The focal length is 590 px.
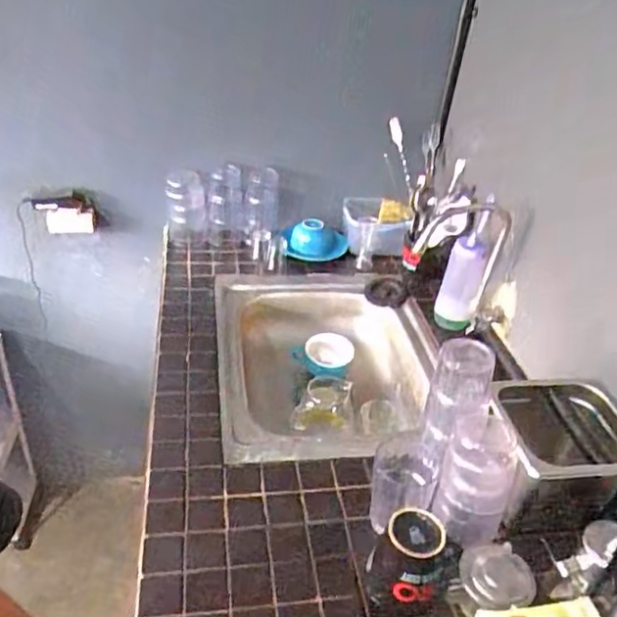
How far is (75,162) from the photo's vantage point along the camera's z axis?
1.303 meters

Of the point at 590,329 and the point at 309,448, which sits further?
the point at 590,329

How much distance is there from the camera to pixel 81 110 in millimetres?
1206

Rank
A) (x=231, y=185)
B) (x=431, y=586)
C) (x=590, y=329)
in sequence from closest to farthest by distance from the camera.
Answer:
(x=431, y=586), (x=590, y=329), (x=231, y=185)

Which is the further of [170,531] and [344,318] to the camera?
[344,318]

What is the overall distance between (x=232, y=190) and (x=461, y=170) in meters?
0.517

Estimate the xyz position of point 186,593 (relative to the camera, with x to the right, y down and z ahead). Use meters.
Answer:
(-0.138, 0.321, 0.666)

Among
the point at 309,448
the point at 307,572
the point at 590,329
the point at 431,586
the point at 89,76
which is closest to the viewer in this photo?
the point at 431,586

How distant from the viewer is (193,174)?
1.324 meters

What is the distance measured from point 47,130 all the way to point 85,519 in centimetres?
107.4

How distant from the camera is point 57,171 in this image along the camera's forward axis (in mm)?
1314

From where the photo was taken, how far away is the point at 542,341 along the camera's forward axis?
102.9 centimetres

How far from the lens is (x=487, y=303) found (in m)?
1.070

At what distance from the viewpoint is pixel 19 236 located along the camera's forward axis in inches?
53.74

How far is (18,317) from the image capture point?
1489 millimetres

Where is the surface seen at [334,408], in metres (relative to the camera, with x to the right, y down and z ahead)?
(0.047, 0.181, 1.062)

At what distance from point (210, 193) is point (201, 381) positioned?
53.3 centimetres

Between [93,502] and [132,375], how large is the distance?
1.401 ft

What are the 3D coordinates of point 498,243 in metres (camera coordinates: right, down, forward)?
(0.329, -0.112, 1.019)

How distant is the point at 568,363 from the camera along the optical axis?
998mm

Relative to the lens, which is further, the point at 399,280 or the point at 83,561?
the point at 83,561

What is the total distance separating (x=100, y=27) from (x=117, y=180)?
0.375 m

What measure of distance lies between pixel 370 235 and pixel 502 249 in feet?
1.241
